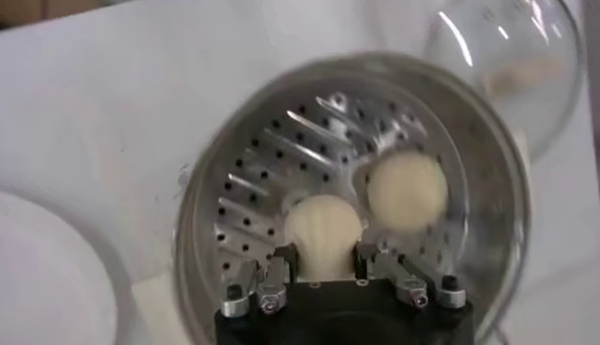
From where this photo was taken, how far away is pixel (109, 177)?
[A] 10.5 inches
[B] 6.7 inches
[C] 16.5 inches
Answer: C
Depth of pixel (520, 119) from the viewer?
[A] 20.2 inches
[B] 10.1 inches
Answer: A
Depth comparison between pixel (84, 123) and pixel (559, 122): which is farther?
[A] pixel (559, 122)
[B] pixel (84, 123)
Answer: A
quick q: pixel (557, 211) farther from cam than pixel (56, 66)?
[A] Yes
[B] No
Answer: A
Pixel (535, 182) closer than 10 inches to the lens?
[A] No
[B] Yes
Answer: A
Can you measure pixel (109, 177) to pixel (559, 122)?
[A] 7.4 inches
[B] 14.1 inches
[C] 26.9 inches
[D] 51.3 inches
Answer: C
